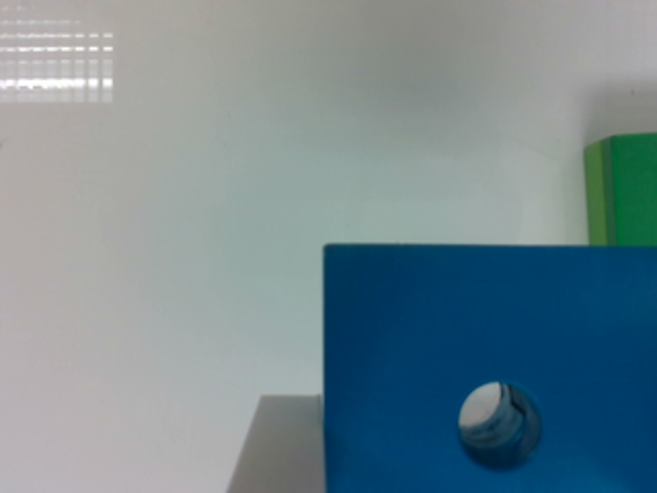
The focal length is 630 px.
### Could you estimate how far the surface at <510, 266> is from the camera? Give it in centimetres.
9.4 cm

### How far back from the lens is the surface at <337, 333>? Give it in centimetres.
9.5 cm

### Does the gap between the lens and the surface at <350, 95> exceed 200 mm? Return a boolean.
True

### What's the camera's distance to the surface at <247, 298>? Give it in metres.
0.279 m

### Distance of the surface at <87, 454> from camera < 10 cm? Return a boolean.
False

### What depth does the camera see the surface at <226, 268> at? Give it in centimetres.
27.9 cm

